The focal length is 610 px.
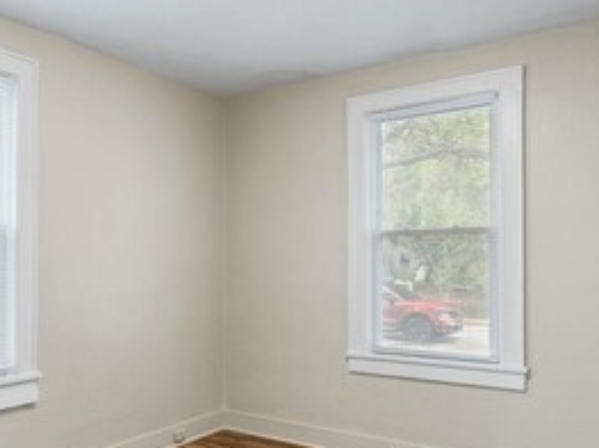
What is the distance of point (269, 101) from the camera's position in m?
4.58

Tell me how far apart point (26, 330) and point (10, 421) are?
1.60 ft

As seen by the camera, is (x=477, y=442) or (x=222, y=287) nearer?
(x=477, y=442)

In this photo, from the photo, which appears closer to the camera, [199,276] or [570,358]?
[570,358]

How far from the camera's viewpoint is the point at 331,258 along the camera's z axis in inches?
167

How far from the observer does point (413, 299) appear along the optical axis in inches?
157

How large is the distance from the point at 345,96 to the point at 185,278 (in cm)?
168

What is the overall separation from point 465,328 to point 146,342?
2.04 metres

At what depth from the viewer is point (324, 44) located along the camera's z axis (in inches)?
148

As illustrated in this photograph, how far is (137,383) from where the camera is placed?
3.84 metres

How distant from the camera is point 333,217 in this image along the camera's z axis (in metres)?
4.26

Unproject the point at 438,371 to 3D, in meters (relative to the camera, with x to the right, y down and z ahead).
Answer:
(0.83, 0.92, 3.78)

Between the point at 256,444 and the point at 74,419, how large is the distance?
138 cm

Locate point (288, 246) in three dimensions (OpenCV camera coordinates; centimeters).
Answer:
(-11, 18, 442)

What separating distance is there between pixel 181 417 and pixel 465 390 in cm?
193

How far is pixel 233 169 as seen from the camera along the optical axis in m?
4.71

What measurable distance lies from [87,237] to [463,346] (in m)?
2.38

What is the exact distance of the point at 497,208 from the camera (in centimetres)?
374

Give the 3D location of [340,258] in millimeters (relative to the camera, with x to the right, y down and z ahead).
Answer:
(255, 249, 4207)

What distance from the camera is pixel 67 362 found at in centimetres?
336

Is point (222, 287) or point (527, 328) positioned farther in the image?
point (222, 287)
